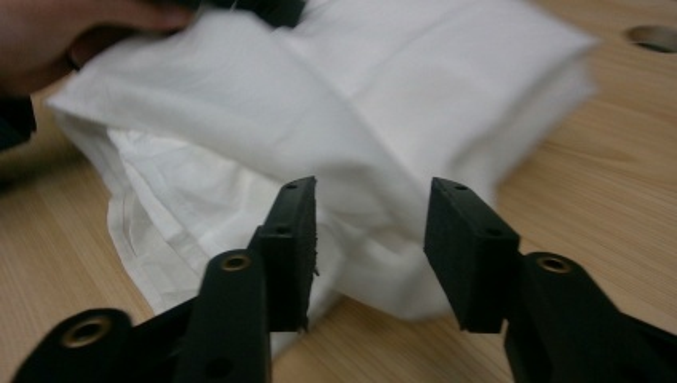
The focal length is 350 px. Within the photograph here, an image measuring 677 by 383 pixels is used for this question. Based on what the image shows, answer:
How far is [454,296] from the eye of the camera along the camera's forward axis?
8.5cm

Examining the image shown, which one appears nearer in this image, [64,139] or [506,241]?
[506,241]

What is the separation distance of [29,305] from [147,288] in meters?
0.06

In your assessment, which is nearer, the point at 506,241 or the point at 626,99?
the point at 506,241

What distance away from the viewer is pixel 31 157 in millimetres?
257

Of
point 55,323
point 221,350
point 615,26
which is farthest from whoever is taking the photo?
point 615,26

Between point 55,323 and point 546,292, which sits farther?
point 55,323

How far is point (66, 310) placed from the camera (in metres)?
0.18

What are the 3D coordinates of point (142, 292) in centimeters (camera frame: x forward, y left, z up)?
(17.5, 9.9, -5.1)

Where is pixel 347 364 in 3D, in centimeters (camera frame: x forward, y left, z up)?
(15.3, -0.5, -7.6)

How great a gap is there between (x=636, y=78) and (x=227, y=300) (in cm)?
33.7

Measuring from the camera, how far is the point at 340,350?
15.7cm

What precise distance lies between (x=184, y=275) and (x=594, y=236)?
0.21m

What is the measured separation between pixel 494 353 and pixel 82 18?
0.883 ft

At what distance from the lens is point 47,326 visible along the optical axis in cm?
17.2

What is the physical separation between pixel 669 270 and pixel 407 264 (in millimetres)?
133

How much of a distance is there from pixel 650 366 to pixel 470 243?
0.03 meters

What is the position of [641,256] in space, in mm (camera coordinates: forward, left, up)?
(172, -152, -32)

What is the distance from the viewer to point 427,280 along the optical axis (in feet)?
0.50

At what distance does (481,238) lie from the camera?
73 millimetres

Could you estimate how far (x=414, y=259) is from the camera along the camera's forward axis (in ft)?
0.48

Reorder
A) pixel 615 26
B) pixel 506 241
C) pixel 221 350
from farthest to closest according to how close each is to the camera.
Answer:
1. pixel 615 26
2. pixel 506 241
3. pixel 221 350

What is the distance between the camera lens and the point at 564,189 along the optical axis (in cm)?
20.2
